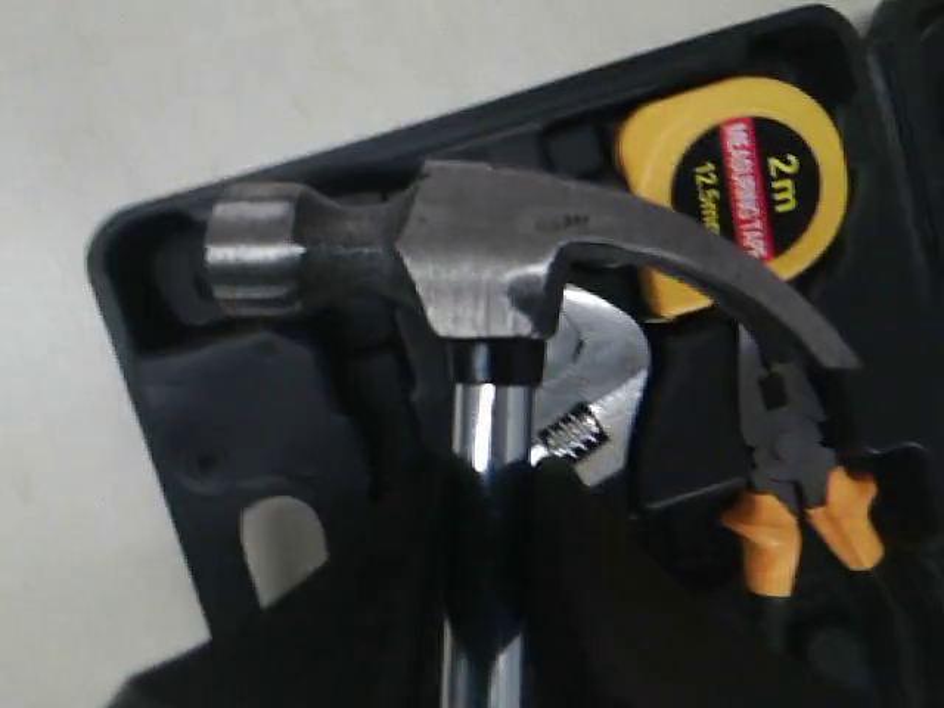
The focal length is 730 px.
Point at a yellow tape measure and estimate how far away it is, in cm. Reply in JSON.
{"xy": [739, 171], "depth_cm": 19.1}
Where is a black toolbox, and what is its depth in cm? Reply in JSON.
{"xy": [192, 429], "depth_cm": 19.3}
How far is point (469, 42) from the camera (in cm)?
21.0
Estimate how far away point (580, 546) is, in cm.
8.7
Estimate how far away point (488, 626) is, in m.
0.10
